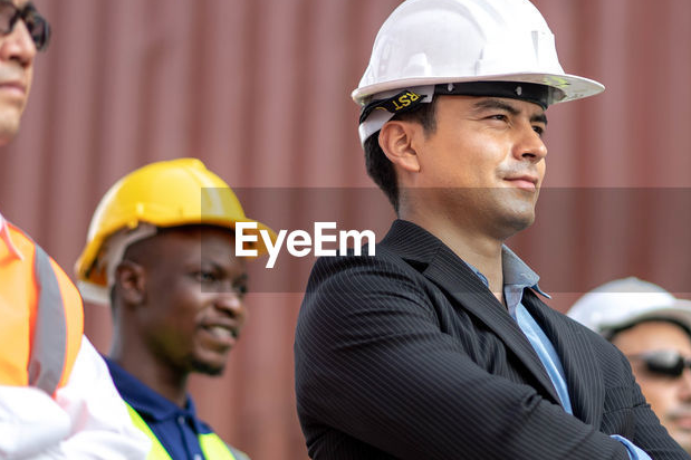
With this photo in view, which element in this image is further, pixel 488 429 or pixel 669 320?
pixel 669 320

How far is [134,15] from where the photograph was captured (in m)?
14.0

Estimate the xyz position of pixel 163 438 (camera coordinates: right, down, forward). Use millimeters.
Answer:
(-399, 457, 6654)

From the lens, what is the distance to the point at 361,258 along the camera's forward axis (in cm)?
472

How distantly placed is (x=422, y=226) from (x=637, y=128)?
22.1ft

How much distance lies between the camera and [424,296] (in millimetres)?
4619

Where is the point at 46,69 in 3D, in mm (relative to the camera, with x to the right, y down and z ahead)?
(-1402, -751, 14234)

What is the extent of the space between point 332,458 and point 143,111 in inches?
361

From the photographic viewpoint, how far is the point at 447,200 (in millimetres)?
4943

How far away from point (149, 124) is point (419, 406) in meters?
9.47

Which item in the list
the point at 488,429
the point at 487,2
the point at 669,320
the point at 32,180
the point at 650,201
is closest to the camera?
the point at 488,429

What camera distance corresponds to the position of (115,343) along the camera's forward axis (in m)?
7.35

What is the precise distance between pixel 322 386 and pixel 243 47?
898cm

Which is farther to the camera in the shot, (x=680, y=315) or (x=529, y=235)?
(x=529, y=235)

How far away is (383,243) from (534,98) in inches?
13.8

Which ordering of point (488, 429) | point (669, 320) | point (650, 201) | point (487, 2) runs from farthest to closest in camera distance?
point (650, 201) → point (669, 320) → point (487, 2) → point (488, 429)

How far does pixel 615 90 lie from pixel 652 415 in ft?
22.3

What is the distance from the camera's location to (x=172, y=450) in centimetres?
658

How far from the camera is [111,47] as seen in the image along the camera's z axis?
1405 centimetres

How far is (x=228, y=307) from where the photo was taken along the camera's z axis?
7.30 m

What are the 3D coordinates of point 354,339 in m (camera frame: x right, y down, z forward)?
(0.01, 0.16, 4.47)

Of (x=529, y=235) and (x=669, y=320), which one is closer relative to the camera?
(x=669, y=320)

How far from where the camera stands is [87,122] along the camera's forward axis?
13.9 meters
